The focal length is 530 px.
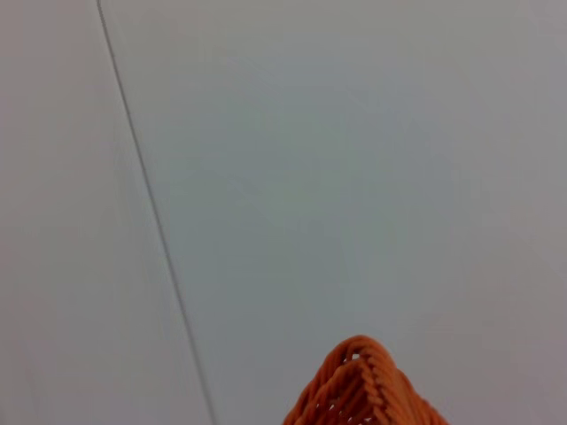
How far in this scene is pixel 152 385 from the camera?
1.553 feet

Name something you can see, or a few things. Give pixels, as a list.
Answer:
- orange basket (363, 390)

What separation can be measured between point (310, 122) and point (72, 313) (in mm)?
277

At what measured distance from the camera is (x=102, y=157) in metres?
0.503

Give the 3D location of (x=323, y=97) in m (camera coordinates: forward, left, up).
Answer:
(0.479, -0.031, 0.104)

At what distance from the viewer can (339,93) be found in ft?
1.568

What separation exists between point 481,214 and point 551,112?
4.09 inches

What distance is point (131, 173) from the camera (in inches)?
19.53

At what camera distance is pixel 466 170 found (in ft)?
1.504

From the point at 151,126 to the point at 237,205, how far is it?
0.112 meters

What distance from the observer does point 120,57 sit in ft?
1.665

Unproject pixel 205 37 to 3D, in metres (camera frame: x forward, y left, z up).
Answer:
(0.498, 0.077, 0.163)

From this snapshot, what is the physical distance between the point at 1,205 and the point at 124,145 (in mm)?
134

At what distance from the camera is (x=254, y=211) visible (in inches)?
18.72

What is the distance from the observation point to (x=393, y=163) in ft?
1.528
